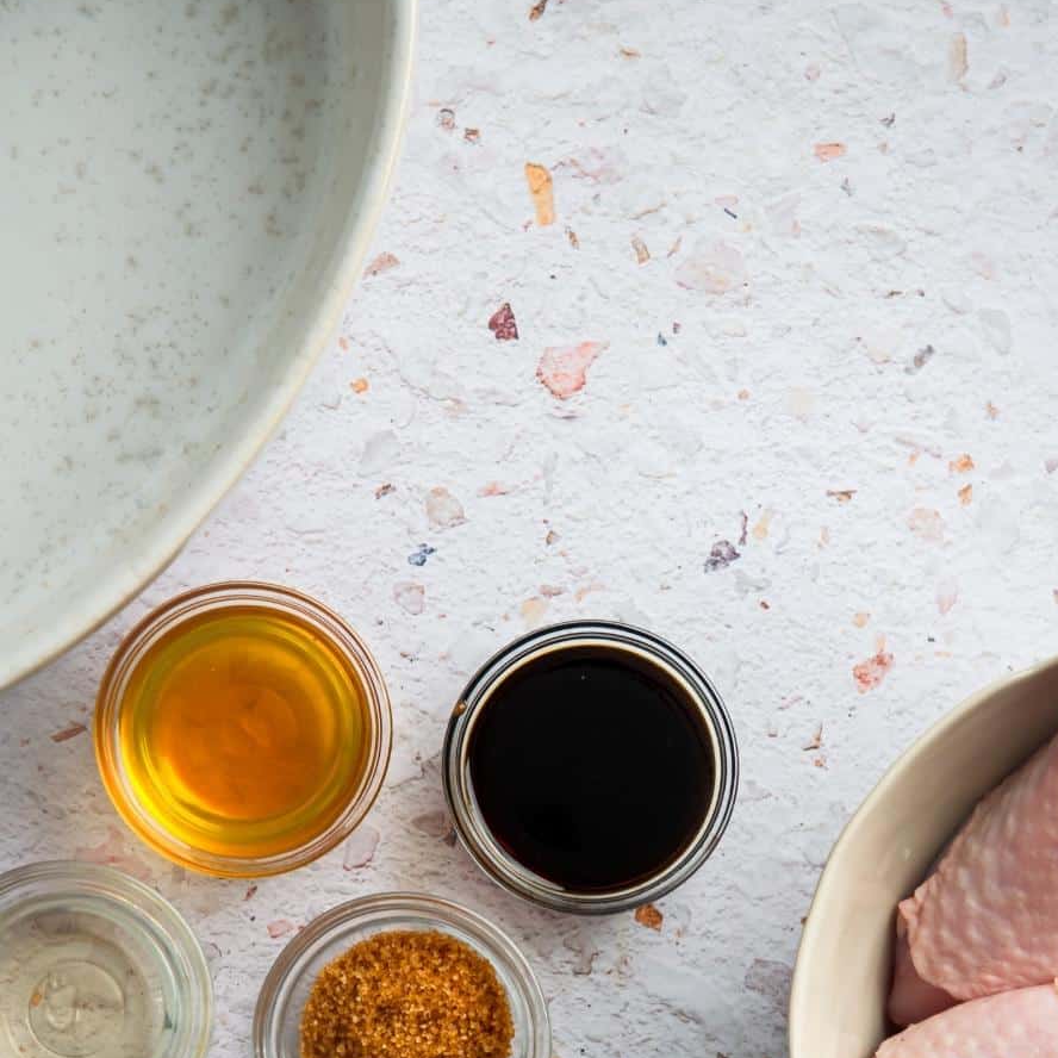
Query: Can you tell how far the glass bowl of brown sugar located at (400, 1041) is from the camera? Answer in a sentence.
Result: The glass bowl of brown sugar located at (400, 1041) lies at roughly 49.3 centimetres from the camera.
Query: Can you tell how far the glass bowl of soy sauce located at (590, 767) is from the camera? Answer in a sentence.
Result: The glass bowl of soy sauce located at (590, 767) lies at roughly 50.3 centimetres from the camera.
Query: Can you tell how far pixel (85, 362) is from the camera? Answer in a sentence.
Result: Pixel (85, 362) lies at roughly 41.4 centimetres from the camera.
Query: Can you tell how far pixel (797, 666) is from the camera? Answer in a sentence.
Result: Pixel (797, 666) lies at roughly 50.8 centimetres from the camera.
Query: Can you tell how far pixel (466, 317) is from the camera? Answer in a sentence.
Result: Pixel (466, 317) lies at roughly 50.3 centimetres from the camera.
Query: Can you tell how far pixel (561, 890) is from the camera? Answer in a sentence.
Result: Pixel (561, 890) lies at roughly 49.5 centimetres from the camera.
